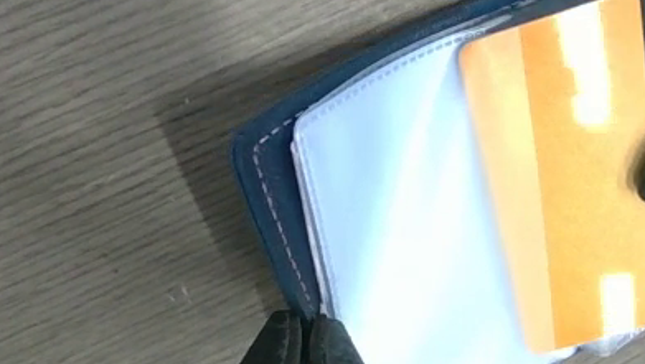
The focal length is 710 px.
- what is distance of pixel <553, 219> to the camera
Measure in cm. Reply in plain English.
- It's 16.3 centimeters away.
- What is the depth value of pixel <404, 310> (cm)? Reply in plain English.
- It's 16.3 centimeters away.
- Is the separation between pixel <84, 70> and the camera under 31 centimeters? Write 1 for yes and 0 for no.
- 1
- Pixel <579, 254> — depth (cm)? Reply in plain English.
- The depth is 16.6 centimeters.
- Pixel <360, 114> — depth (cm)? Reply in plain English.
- It's 14.2 centimeters away.
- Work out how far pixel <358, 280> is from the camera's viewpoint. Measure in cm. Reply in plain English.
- Somewhere near 15.4 centimeters.
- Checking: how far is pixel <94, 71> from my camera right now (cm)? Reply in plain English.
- 12.8 centimeters or so.
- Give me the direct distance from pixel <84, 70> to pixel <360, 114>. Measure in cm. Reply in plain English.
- About 5.2 centimeters, straight-line.
